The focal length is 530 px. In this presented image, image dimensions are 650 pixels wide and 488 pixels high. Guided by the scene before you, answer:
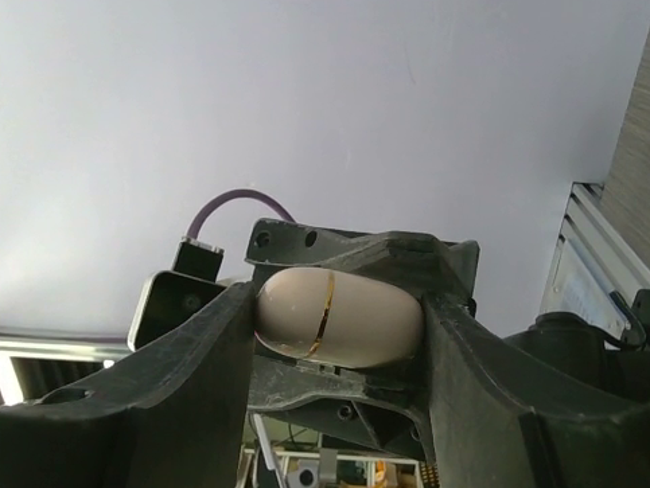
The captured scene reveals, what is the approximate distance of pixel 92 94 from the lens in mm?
621

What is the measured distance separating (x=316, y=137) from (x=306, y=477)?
1.799 ft

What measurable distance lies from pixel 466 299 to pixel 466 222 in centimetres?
52.3

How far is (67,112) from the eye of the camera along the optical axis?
63.5 cm

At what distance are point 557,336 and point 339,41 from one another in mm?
386

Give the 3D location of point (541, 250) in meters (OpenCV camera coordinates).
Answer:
(0.286, 0.009, 0.682)

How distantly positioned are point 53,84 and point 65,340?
38.4 cm

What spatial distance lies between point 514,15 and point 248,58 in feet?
0.957

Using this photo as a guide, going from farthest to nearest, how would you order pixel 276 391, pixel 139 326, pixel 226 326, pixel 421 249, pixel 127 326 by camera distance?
pixel 127 326 > pixel 139 326 > pixel 276 391 > pixel 421 249 > pixel 226 326

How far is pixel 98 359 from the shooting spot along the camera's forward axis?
30.85 inches

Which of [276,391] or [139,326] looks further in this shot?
[139,326]

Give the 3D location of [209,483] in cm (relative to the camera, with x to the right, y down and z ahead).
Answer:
(-2.0, 4.1, 9.2)

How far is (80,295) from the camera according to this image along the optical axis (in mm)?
771

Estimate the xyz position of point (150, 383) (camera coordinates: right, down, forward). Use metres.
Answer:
(-0.026, 0.021, 0.080)

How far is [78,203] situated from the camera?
2.283ft

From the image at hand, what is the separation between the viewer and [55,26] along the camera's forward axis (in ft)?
1.925

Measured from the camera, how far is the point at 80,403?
2.66 inches

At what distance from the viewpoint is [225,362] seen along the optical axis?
10.3 cm

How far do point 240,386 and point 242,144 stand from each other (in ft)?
1.807

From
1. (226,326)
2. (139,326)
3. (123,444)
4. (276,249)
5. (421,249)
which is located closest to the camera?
(123,444)

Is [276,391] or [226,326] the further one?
[276,391]

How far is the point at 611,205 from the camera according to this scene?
0.535 m

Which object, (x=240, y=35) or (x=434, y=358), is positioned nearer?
(x=434, y=358)
